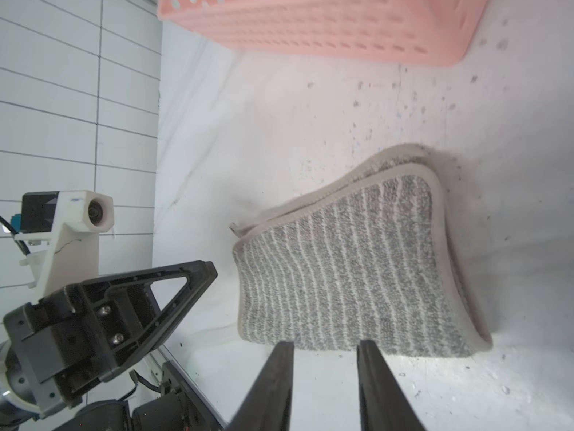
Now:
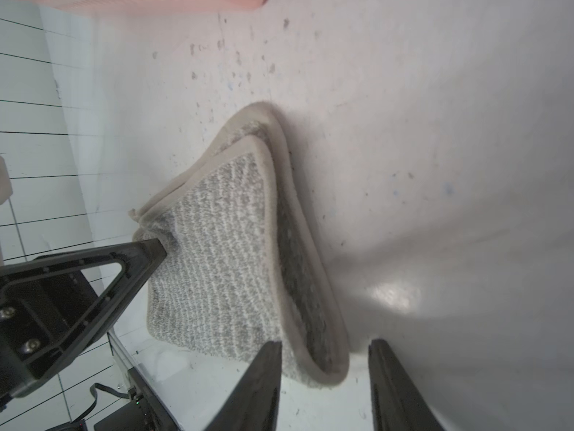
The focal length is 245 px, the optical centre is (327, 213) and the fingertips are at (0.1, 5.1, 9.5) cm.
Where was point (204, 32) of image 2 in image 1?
[378, 75]
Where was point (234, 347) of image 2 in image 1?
[360, 336]
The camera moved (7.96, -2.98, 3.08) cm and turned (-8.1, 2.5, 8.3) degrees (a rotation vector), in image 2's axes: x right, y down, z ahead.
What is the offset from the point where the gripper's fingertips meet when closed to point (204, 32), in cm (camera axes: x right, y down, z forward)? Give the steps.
Same point in image 1: (378, 75)
Lens distortion: small
With the camera's turn undone = (378, 75) rotated by (8.1, -2.5, -8.3) degrees = (347, 20)
Parallax in x = 347 - 204 = 143 px
Pixels from centre = 347 - 327 = 20 px
Depth = (focal length * move right - pixels from centre * move ahead) / parallax = (245 * 7.96 - 20 * 3.08) / 143 = (1950.2 - 61.6) / 143 = 1888.6 / 143 = 13.2 cm
Right of the camera ≈ -6.7 cm
Down from the camera ≈ -9.1 cm
Offset = (right, down, depth) - fingertips = (-6.7, -9.1, 13.2) - (0.1, 5.1, 9.5) = (-6.8, -14.2, 3.7) cm
Would closing now pinch that exact spot? no
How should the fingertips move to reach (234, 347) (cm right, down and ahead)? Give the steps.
Same point in image 1: (360, 336)
Lens distortion: small
With the camera's turn undone = (360, 336) rotated by (8.1, -2.5, -8.3) degrees = (362, 290)
Parallax in x = 362 - 234 = 128 px
Pixels from centre = 362 - 327 = 35 px
Depth = (focal length * move right - pixels from centre * move ahead) / parallax = (245 * 7.96 - 35 * 3.08) / 128 = (1950.2 - 107.8) / 128 = 1842.4 / 128 = 14.4 cm
Right of the camera ≈ -5.5 cm
Down from the camera ≈ 7.3 cm
Offset = (right, down, depth) - fingertips = (-5.5, 7.3, 14.4) - (0.1, 5.1, 9.5) = (-5.6, 2.2, 4.9) cm
Would closing now pinch that exact spot? no
